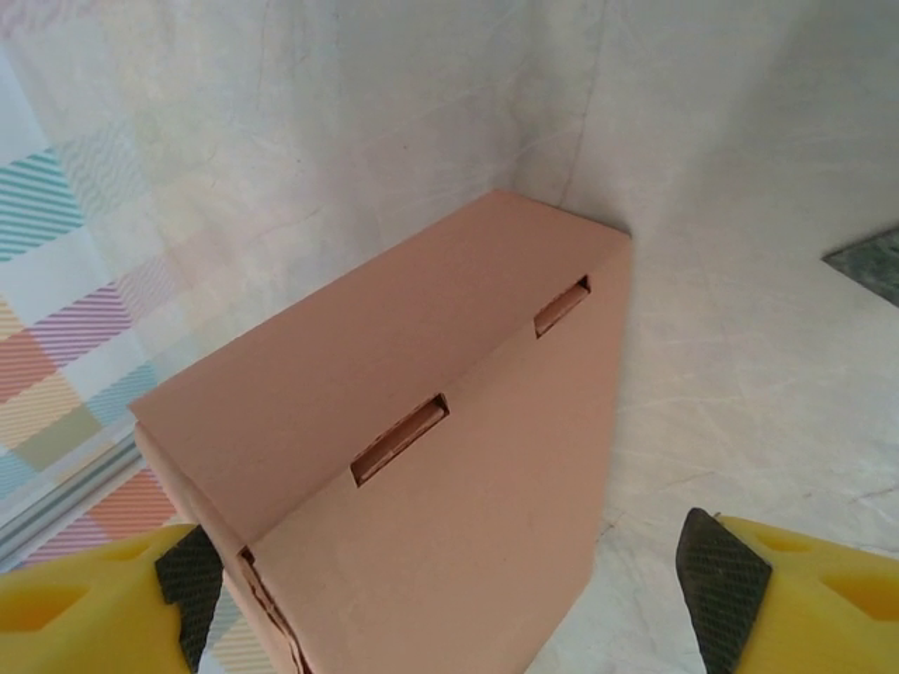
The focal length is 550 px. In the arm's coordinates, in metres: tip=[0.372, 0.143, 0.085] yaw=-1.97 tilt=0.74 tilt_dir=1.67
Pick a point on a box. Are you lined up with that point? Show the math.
Box: pixel (388, 455)
Going straight down, the gripper lands at: (641, 313)
Gap right in the picture ≈ -0.013 m
Gap up in the picture ≈ 0.014 m (measured parallel to the ground, though from here the point appears below the landing spot)
Picture right, in the arm's axes = (cos(yaw), sin(yaw)) = (cos(-1.97), sin(-1.97)) = (-0.389, -0.921)
Picture up, in the arm's axes = (-sin(yaw), cos(yaw)) = (0.921, -0.389)
Move = gap right * picture right + gap up * picture up = -0.013 * (-0.389, -0.921) + 0.014 * (0.921, -0.389) = (0.018, 0.007) m
New position = tip + move = (0.372, 0.143) + (0.018, 0.007) = (0.390, 0.150) m
Length of the move = sqrt(0.018^2 + 0.007^2) = 0.019 m
Lined up (within 0.02 m)? 0.019 < 0.02, so yes
